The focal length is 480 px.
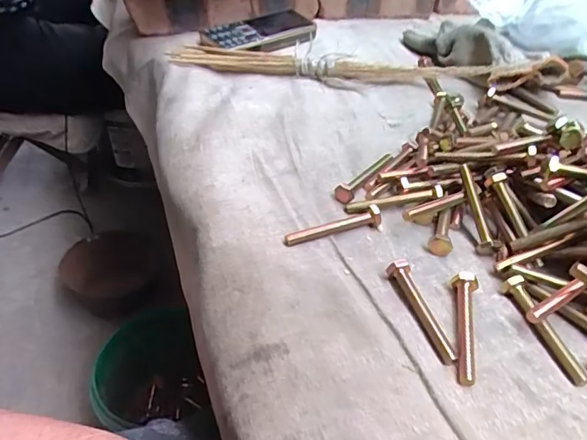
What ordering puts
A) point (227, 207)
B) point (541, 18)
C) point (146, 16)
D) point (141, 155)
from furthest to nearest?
point (141, 155), point (146, 16), point (541, 18), point (227, 207)

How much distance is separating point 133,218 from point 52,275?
33.9 cm

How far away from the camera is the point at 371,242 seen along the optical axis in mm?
314

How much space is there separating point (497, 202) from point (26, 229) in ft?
3.380

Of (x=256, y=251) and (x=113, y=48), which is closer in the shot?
(x=256, y=251)

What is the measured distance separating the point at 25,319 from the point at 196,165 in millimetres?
688

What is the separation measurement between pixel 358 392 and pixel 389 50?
1.345 feet

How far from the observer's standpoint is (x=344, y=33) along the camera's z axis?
0.566 meters

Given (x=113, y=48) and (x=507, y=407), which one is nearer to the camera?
(x=507, y=407)

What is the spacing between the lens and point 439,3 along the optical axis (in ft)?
2.095

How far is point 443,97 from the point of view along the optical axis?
436 millimetres

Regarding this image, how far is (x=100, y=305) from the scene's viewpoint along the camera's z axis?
828 millimetres

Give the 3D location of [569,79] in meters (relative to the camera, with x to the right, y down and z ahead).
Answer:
(0.274, -0.139, 0.480)

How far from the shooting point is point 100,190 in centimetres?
123.7

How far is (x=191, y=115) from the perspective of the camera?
1.424ft

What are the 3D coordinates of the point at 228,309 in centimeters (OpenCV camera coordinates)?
(-3.7, 5.1, 27.5)

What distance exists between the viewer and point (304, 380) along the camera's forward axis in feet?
0.769

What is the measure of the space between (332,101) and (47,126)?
75.3cm

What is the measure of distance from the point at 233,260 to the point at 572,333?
0.638 ft

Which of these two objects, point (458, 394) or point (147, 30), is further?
point (147, 30)

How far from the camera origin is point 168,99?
0.455 metres

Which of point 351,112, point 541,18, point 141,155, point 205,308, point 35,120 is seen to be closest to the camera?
point 205,308

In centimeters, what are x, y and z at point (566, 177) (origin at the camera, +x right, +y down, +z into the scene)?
(16.8, -2.6, 29.8)
